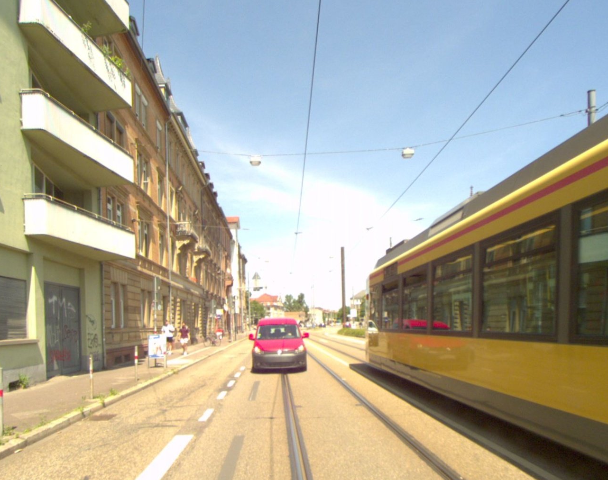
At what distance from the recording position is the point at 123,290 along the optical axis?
1821 cm

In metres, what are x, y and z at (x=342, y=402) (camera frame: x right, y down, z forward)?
(0.79, 3.37, 8.63)

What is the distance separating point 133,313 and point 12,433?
13.0m

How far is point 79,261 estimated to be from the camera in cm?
1389

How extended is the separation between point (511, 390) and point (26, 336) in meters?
11.3

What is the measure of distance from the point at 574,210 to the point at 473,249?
2.01m

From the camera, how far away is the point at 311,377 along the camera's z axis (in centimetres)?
1254

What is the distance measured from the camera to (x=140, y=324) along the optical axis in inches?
770

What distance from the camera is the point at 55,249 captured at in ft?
40.1

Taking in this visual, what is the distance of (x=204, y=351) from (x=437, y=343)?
20443mm

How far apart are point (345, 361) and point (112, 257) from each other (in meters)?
9.48

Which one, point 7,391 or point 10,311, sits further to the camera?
point 10,311

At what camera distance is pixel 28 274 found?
35.9ft

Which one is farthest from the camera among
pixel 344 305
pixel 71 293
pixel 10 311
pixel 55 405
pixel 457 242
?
pixel 344 305

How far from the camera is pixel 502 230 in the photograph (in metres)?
5.48

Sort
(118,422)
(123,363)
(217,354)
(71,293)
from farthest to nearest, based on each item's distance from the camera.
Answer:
(217,354) > (123,363) > (71,293) > (118,422)

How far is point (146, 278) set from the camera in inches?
830

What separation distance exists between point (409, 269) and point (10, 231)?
9.45 meters

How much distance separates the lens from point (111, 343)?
1577 cm

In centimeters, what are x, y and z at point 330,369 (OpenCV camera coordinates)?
(88, 443, 1429)

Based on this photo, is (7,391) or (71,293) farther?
(71,293)

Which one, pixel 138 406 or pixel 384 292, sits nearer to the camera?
pixel 138 406

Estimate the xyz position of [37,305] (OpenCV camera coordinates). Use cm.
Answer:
(-725, 174, 1098)
